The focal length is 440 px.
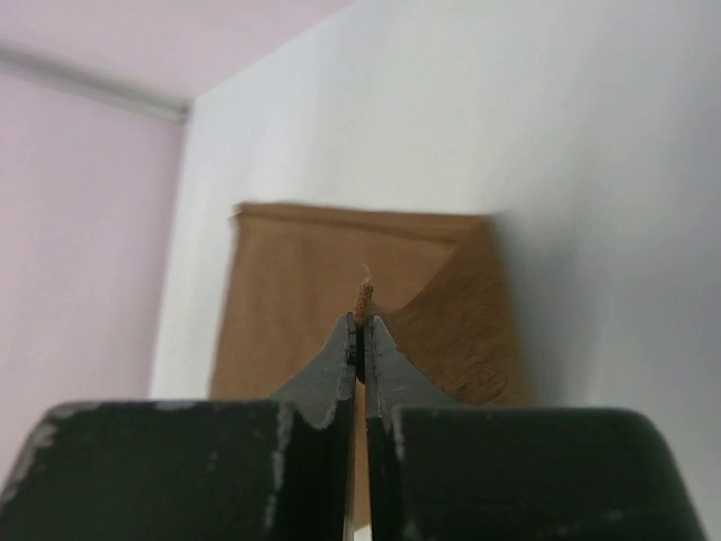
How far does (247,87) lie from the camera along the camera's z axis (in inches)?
19.84

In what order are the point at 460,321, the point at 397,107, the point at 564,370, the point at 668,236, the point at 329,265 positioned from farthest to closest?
1. the point at 329,265
2. the point at 397,107
3. the point at 460,321
4. the point at 564,370
5. the point at 668,236

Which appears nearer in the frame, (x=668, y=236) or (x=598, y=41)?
(x=668, y=236)

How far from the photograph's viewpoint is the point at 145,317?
74.8 centimetres

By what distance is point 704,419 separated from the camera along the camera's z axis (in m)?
0.143

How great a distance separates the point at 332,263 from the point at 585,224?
0.182m

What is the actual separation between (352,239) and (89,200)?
0.562 metres

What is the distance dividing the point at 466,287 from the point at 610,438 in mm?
194

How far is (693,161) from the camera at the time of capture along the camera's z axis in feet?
0.510

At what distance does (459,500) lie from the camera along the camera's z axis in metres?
0.030

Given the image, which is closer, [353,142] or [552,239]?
[552,239]

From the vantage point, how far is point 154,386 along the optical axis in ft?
2.219

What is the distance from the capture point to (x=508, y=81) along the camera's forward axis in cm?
22.2

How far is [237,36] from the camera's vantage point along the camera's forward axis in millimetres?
433

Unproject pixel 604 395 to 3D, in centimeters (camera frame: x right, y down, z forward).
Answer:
(9.6, 5.1, 16.9)

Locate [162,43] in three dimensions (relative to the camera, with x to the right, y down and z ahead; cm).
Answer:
(-21.3, -24.1, 47.8)

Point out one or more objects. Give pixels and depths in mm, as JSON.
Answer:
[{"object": "napkin", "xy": [293, 293], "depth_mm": 361}]

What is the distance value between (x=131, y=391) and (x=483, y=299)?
725 mm
